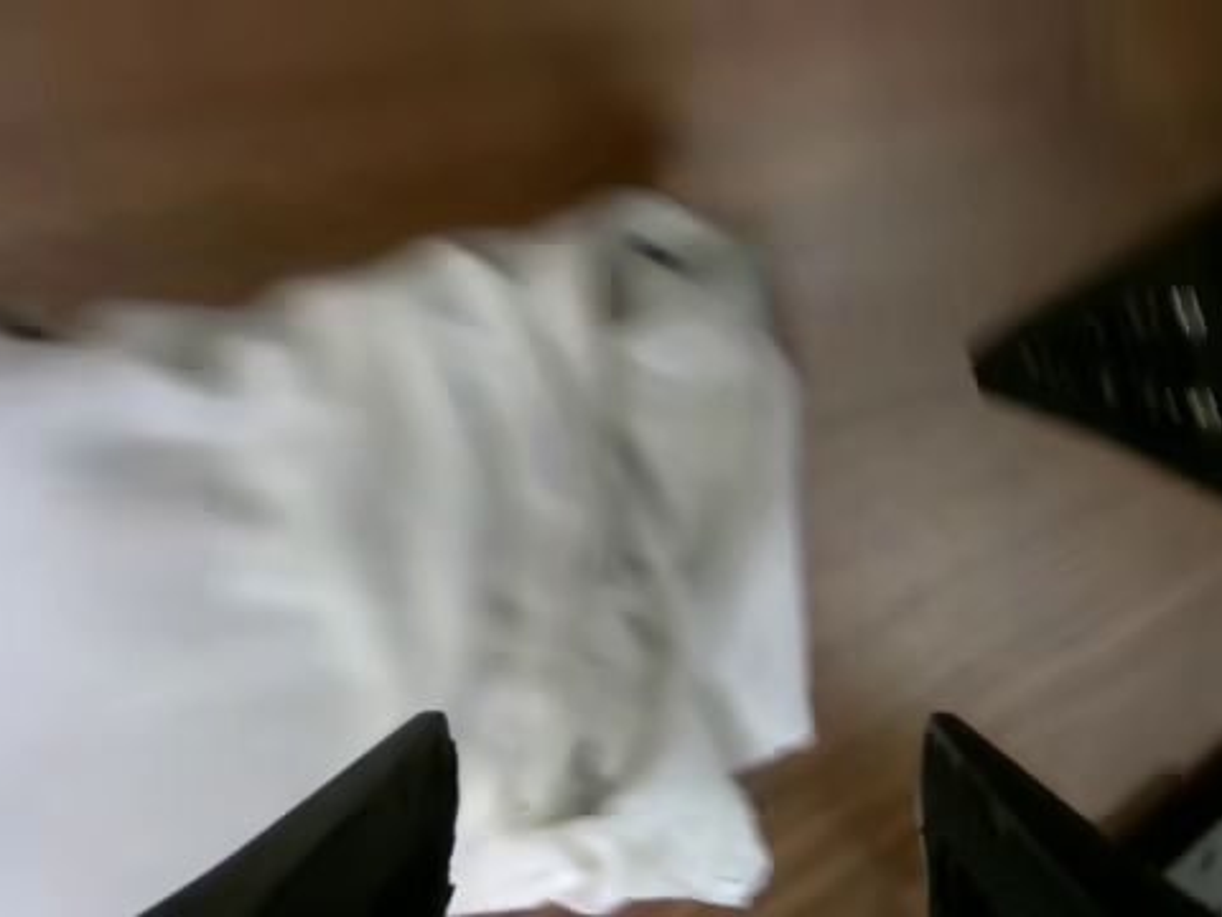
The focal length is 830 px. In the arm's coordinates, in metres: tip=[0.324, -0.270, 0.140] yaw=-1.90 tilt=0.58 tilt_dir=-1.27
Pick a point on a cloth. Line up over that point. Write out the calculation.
Cloth: pixel (395, 495)
Going straight down, the gripper lands at: (433, 516)
Error right in the picture: about -0.010 m
Error up in the picture: about 0.006 m
Picture right, in the arm's axes = (cos(yaw), sin(yaw)) = (cos(-1.90), sin(-1.90)) = (-0.323, -0.946)
Picture up, in the arm's axes = (-sin(yaw), cos(yaw)) = (0.946, -0.323)
Move = error right * picture right + error up * picture up = -0.010 * (-0.323, -0.946) + 0.006 * (0.946, -0.323) = (0.009, 0.008) m
New position = tip + move = (0.324, -0.270) + (0.009, 0.008) = (0.333, -0.262) m
Distance to move = sqrt(0.009^2 + 0.008^2) = 0.012 m
Already lined up (within 0.02 m)? 0.012 < 0.02, so yes
